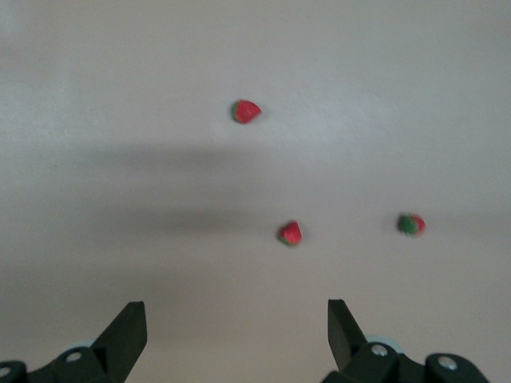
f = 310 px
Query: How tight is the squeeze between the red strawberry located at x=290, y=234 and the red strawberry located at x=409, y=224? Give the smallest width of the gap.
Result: 14.7 cm
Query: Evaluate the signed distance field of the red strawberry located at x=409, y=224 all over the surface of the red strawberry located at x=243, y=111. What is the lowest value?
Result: 25.6 cm
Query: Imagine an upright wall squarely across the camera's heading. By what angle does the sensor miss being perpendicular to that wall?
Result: 11°
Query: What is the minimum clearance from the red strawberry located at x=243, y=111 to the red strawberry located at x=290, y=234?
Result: 15.7 cm
